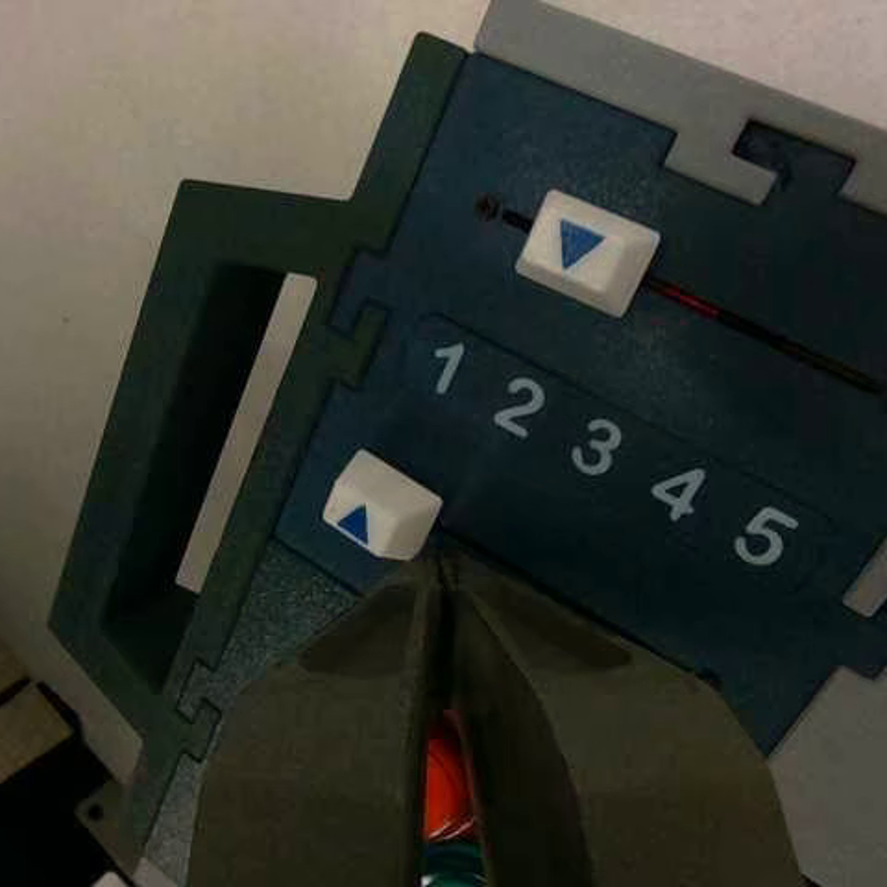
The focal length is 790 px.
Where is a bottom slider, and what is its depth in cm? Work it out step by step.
Pixel: (383, 505)
Edge pixels: (334, 481), (426, 537)
Apparent size = √((426 - 334)² + (537 - 481)²) = 108 px
True size ≈ 1.9 cm
Depth = focal length · true size / apparent size = 790 · 1.9 / 108 = 13.9 cm
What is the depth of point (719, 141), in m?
0.118
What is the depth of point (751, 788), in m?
0.069
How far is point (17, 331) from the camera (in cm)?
30.2
